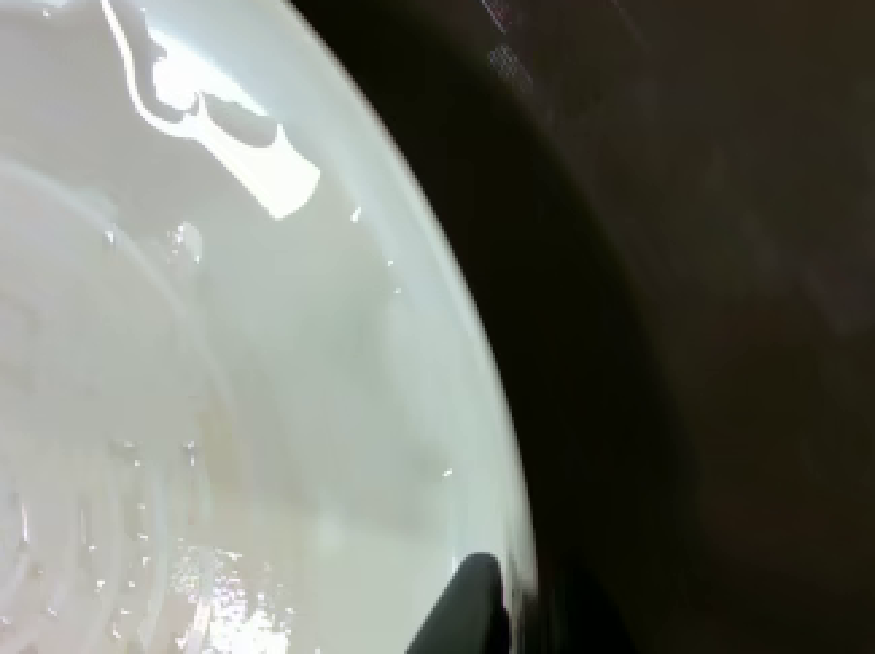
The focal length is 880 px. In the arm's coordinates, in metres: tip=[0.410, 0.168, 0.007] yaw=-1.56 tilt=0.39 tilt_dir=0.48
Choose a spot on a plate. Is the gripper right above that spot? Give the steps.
Plate: pixel (135, 475)
Spot straight below the gripper: (543, 549)
Offset right in the image ≈ -0.054 m
Offset up in the image ≈ 0.007 m
Image right, in the arm's axes = (cos(yaw), sin(yaw)) = (cos(-1.56), sin(-1.56)) = (0.011, -1.000)
Image up, in the arm's axes = (-sin(yaw), cos(yaw)) = (1.000, 0.011)
Move = offset right * image right + offset up * image up = -0.054 * (0.011, -1.000) + 0.007 * (1.000, 0.011) = (0.006, 0.054) m
New position = tip + move = (0.410, 0.168) + (0.006, 0.054) = (0.416, 0.222) m
Distance to move = sqrt(0.006^2 + 0.054^2) = 0.054 m
Lined up (within 0.02 m)? 0.054 >= 0.02, so no
